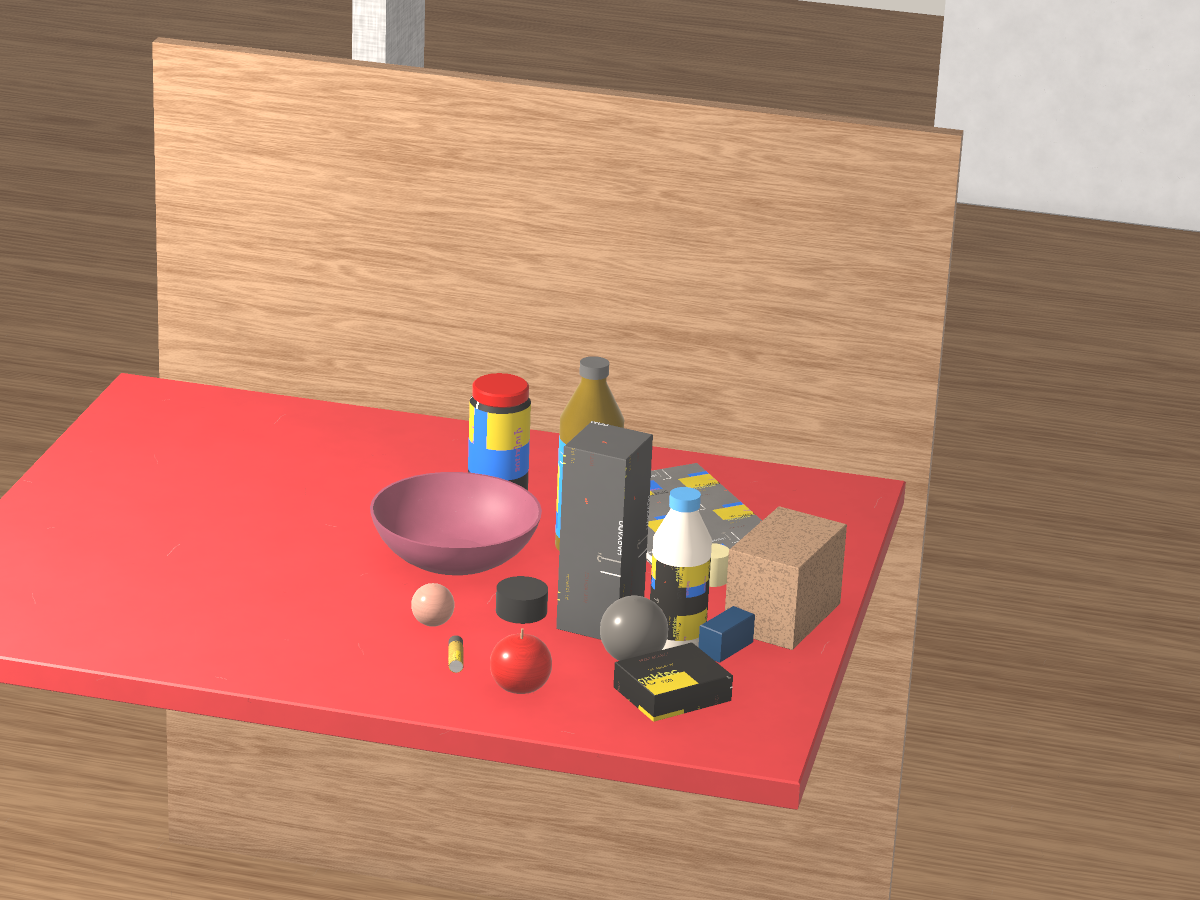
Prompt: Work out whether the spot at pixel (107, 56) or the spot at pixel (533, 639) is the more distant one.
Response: Between the spot at pixel (107, 56) and the spot at pixel (533, 639), the more distant from the lens is the spot at pixel (107, 56).

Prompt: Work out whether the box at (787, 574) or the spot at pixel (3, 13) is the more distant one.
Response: Between the box at (787, 574) and the spot at pixel (3, 13), the more distant from the lens is the spot at pixel (3, 13).

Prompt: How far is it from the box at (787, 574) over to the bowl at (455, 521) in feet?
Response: Going straight from the box at (787, 574) to the bowl at (455, 521) covers 1.3 ft.

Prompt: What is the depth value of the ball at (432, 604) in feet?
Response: The distance between the camera and the ball at (432, 604) comes out to 10.1 ft.

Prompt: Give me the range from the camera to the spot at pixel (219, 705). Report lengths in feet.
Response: Seen from the camera, the spot at pixel (219, 705) lies at a depth of 9.8 ft.

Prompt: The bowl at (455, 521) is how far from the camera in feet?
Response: In this image, the depth of the bowl at (455, 521) is roughly 10.8 ft.

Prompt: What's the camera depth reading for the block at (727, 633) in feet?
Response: In this image, the depth of the block at (727, 633) is roughly 10.0 ft.

